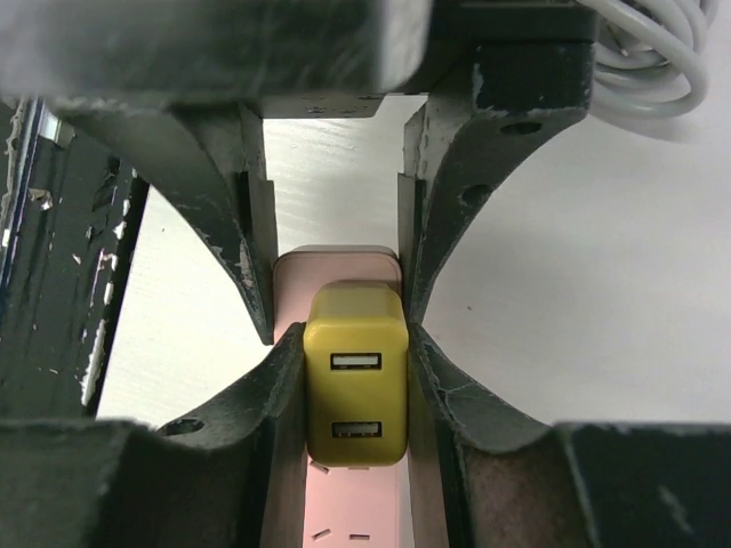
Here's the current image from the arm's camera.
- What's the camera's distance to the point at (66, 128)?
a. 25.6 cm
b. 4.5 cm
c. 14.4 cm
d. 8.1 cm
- a
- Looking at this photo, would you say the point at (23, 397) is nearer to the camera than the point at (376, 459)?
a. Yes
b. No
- b
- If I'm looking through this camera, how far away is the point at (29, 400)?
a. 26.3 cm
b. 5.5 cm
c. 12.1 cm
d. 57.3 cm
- a
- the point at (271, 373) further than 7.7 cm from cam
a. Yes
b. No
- a
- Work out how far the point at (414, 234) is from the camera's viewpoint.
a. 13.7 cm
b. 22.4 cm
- a
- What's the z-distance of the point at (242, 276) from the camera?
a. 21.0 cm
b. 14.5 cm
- b
